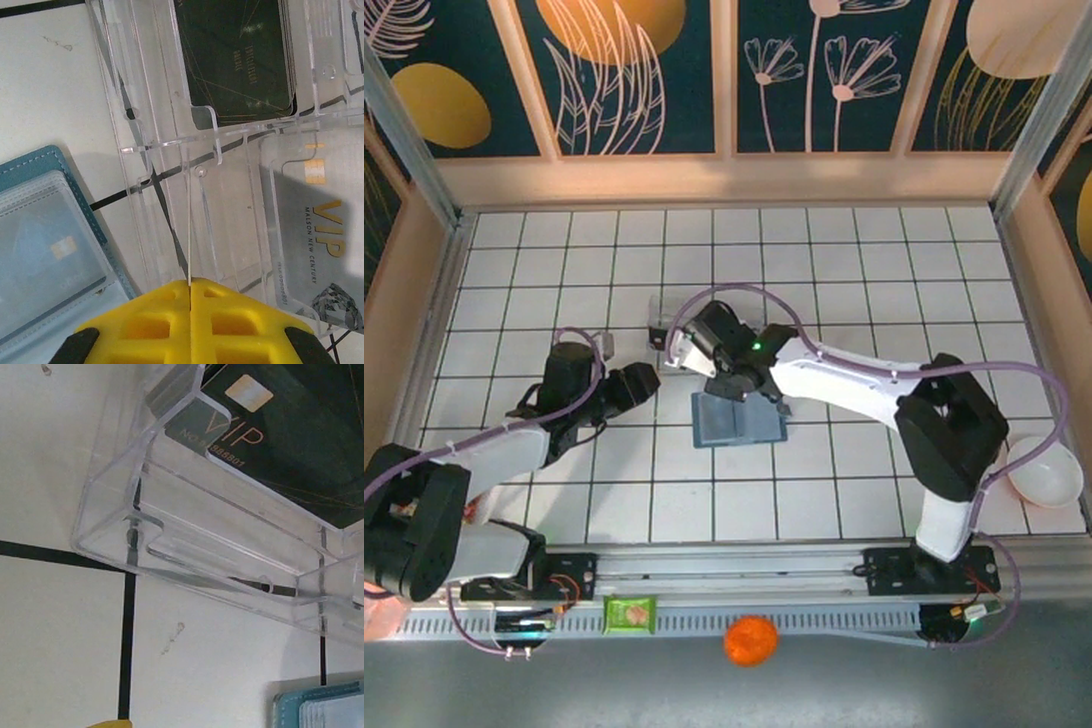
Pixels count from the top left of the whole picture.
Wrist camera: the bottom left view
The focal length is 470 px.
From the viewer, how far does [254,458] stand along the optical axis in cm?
15.0

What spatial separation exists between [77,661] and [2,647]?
2.1cm

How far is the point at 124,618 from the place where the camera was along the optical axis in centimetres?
14.9

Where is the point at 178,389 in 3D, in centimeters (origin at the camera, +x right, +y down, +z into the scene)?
(-0.1, -4.1, 12.6)

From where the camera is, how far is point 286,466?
0.506ft

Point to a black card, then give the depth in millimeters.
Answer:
[331, 402], 131 millimeters

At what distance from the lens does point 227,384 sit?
12.4cm

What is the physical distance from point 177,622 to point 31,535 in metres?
0.055

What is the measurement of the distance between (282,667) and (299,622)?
2.2cm

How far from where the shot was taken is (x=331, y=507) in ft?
0.565

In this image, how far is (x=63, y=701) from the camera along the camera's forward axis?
133 mm

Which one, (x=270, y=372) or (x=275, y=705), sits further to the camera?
(x=275, y=705)

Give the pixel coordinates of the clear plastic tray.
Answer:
[219, 543]

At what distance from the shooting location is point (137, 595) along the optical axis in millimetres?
153

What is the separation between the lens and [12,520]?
13.5 cm

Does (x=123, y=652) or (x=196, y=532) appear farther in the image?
(x=196, y=532)

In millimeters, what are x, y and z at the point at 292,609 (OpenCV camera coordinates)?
(48, 27, 196)

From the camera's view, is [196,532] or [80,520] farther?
[196,532]

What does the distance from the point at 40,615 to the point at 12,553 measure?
0.019 m
